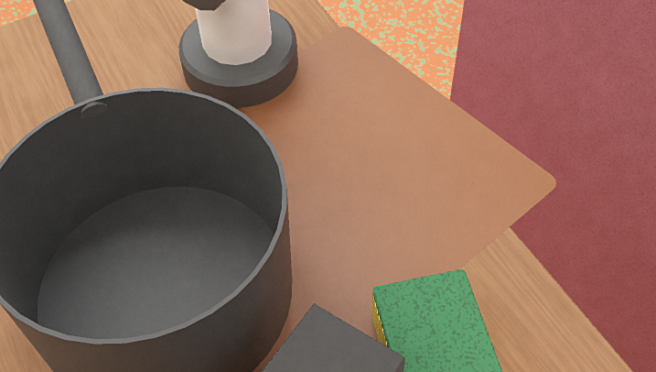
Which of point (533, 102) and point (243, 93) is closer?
point (243, 93)

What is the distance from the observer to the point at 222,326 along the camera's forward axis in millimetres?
491

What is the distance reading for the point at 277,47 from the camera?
71.5 cm

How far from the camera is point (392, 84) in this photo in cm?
73.3

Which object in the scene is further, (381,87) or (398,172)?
(381,87)

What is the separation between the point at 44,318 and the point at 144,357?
0.15 meters

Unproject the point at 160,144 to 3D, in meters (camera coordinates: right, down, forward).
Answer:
(-0.129, -0.032, 0.622)

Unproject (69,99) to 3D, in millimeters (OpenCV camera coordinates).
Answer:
(-235, -79, 731)

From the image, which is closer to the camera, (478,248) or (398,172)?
(478,248)

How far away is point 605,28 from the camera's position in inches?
36.05

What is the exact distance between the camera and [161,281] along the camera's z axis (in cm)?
61.1

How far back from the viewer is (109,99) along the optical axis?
57.7 cm

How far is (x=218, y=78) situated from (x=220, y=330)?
27.2 cm

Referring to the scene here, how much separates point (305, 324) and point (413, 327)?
88mm

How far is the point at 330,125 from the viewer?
705 mm

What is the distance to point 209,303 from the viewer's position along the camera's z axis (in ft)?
1.97

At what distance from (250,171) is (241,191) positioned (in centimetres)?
3.9
